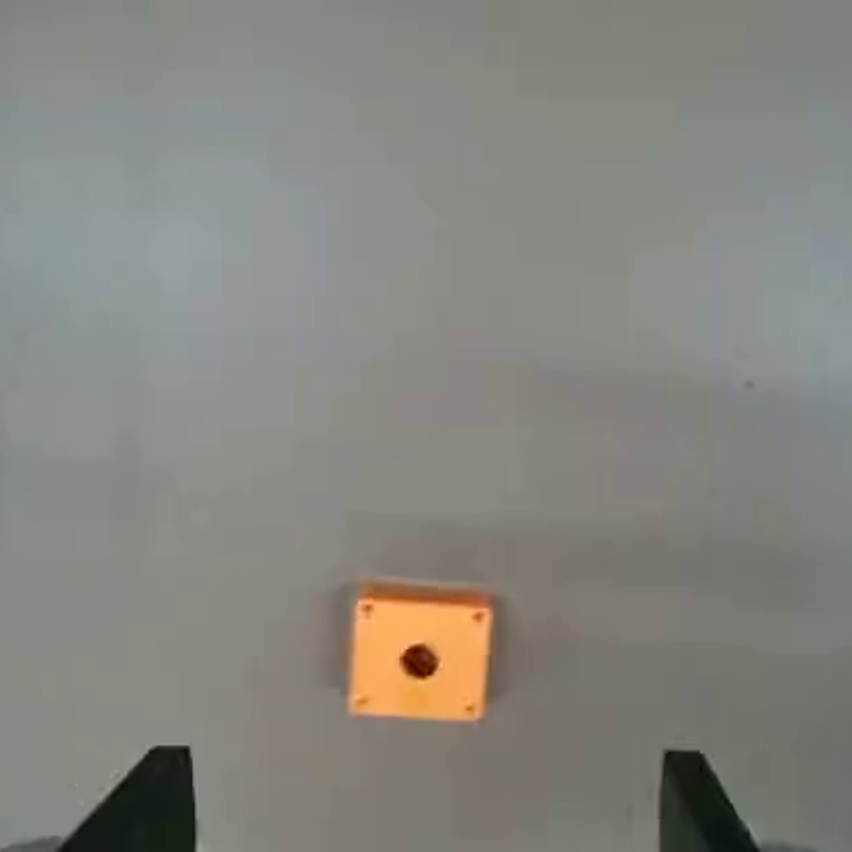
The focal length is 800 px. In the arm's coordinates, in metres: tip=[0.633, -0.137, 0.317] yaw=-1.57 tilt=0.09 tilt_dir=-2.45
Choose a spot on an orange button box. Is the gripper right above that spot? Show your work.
Orange button box: pixel (420, 654)
Going straight down, the gripper lands at: (439, 485)
Error right in the picture: about -0.012 m
Error up in the picture: about -0.094 m
Picture right, in the arm's axes = (cos(yaw), sin(yaw)) = (cos(-1.57), sin(-1.57)) = (0.001, -1.000)
Picture up, in the arm's axes = (-sin(yaw), cos(yaw)) = (1.000, 0.001)
Move = error right * picture right + error up * picture up = -0.012 * (0.001, -1.000) + (-0.094) * (1.000, 0.001) = (-0.094, 0.012) m
Target = tip + move = (0.633, -0.137) + (-0.094, 0.012) = (0.539, -0.125) m
Length of the move = sqrt((-0.094)^2 + 0.012^2) = 0.095 m
Lined up (within 0.02 m)? 0.095 >= 0.02, so no
